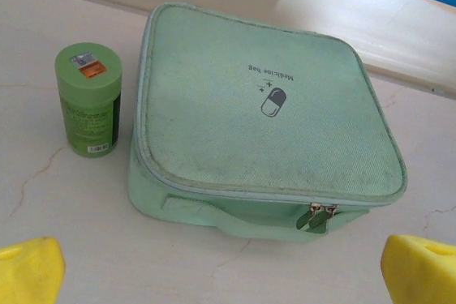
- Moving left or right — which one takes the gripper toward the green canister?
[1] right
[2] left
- 2
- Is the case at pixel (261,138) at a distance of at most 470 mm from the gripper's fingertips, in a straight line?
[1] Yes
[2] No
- 1
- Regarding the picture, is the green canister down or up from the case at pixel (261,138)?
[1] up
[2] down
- 1
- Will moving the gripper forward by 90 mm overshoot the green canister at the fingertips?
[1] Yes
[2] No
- 2
